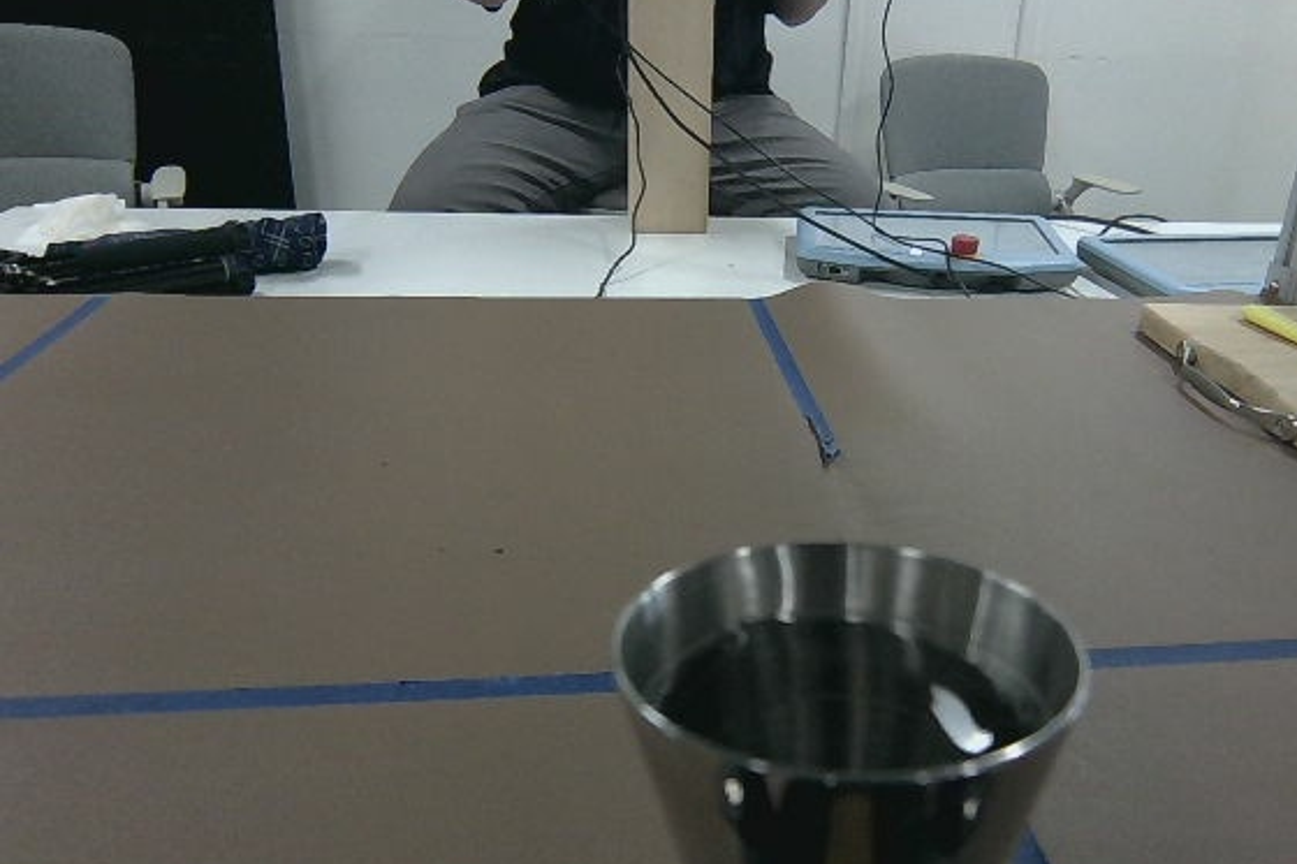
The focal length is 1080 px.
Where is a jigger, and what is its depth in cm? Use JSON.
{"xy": [851, 712], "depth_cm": 19.8}
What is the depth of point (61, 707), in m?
0.315
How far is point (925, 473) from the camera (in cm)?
48.4
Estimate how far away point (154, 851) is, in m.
0.267
